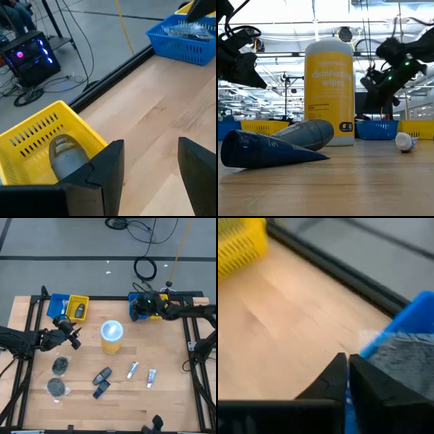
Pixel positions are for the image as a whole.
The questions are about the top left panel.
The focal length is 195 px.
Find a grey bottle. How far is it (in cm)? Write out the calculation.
Position in the image: (67, 157)
Edges: (50, 163), (79, 144)
Apparent size = √((79 - 50)² + (163 - 144)²) = 35 px
Real size ≈ 4.3 cm
Depth = focal length × real size / apparent size = 195 × 4.3 / 35 = 24.0 cm
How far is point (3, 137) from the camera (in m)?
0.265
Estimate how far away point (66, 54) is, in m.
2.763
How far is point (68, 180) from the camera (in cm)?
6.2
